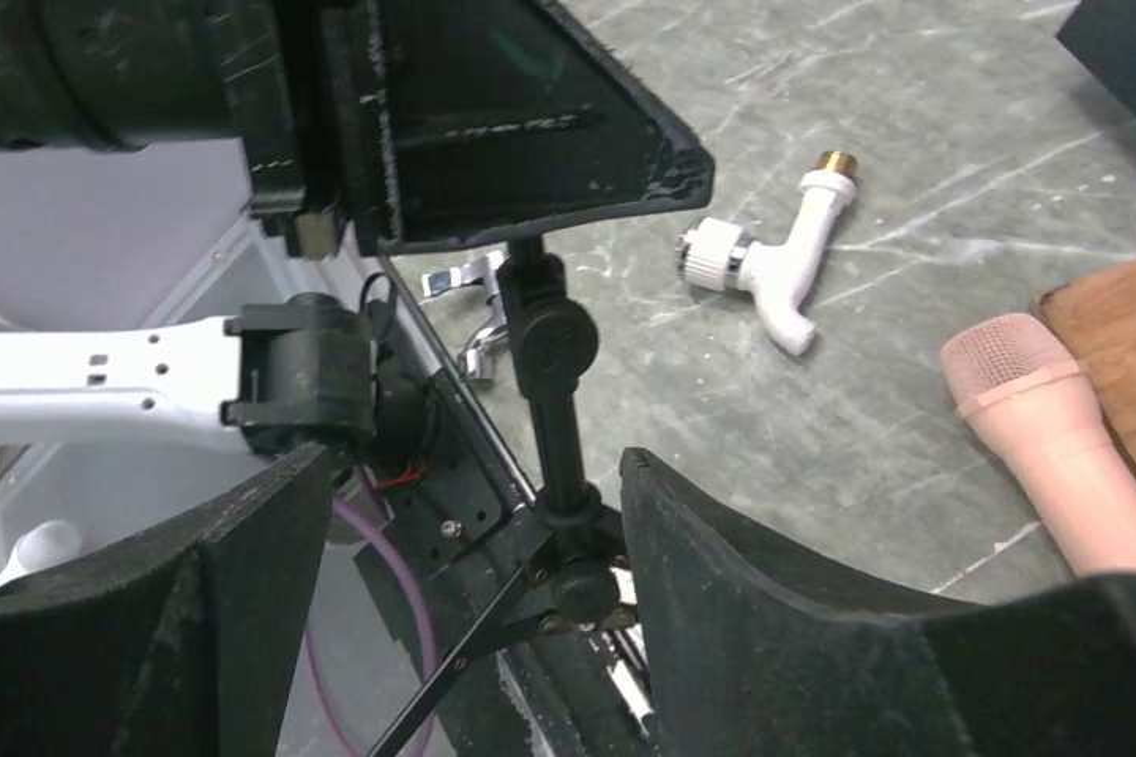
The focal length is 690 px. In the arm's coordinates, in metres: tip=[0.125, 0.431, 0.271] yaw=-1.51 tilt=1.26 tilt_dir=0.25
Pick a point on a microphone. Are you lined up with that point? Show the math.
Microphone: pixel (1023, 393)
Spot straight below the gripper: (732, 551)
Offset right in the picture ≈ 0.130 m
Offset up in the picture ≈ 0.053 m
Picture right, in the arm's axes = (cos(yaw), sin(yaw)) = (cos(-1.51), sin(-1.51)) = (0.061, -0.998)
Picture up, in the arm's axes = (-sin(yaw), cos(yaw)) = (0.998, 0.061)
Move = offset right × picture right + offset up × picture up = 0.130 × (0.061, -0.998) + 0.053 × (0.998, 0.061) = (0.061, -0.127) m
Goal = tip + move = (0.125, 0.431) + (0.061, -0.127) = (0.186, 0.304) m
Distance to move = √(0.061² + (-0.127)²) = 0.141 m
Lined up (within 0.02 m)? 0.141 ≥ 0.02, so no
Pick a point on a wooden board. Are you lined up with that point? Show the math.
Wooden board: pixel (1097, 311)
Spot straight below the gripper: (732, 551)
Offset right in the picture ≈ 0.169 m
Offset up in the picture ≈ 0.095 m
Picture right, in the arm's axes = (cos(yaw), sin(yaw)) = (cos(-1.51), sin(-1.51)) = (0.061, -0.998)
Picture up, in the arm's axes = (-sin(yaw), cos(yaw)) = (0.998, 0.061)
Move = offset right × picture right + offset up × picture up = 0.169 × (0.061, -0.998) + 0.095 × (0.998, 0.061) = (0.105, -0.163) m
Goal = tip + move = (0.125, 0.431) + (0.105, -0.163) = (0.230, 0.268) m
Distance to move = √(0.105² + (-0.163)²) = 0.194 m
Lined up (within 0.02 m)? 0.194 ≥ 0.02, so no
